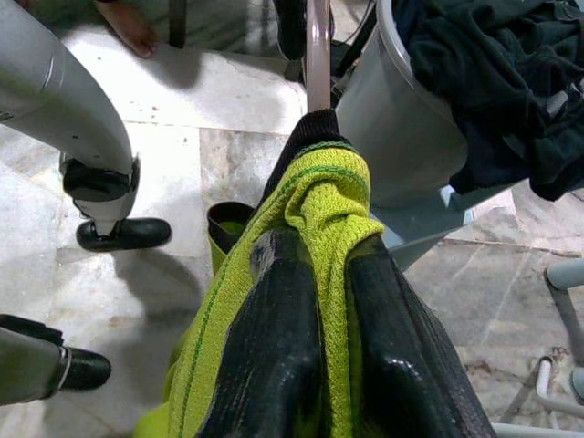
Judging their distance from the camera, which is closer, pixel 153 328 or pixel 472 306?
pixel 153 328

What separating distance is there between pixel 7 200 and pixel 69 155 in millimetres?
478

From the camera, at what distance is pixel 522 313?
1087mm

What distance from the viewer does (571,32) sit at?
1.492 ft

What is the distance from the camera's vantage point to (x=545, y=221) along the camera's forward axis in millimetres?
1258

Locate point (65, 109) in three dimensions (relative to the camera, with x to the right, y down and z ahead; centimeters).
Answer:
(-21.4, -10.0, 34.4)

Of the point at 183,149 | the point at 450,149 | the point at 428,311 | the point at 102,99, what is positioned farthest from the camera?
the point at 183,149

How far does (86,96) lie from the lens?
362 mm

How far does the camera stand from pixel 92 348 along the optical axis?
28.28 inches

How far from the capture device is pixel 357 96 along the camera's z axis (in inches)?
23.53

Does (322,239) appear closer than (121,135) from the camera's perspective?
Yes

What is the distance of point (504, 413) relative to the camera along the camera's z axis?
3.132ft

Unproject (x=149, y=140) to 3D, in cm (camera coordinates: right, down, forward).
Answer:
(-36.2, -18.9, 92.9)

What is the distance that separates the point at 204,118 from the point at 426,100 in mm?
697

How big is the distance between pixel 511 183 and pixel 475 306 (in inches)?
26.83

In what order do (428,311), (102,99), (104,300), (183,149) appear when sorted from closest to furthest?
(428,311)
(102,99)
(104,300)
(183,149)

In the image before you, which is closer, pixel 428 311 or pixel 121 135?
pixel 428 311

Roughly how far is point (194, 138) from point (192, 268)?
35.4 cm

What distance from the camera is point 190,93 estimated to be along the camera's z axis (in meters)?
1.02

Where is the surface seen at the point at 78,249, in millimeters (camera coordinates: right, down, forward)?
(-451, 72, 774)

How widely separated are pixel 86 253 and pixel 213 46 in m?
0.71

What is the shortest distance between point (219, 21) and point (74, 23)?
16.01 inches

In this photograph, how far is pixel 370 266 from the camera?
0.07 metres
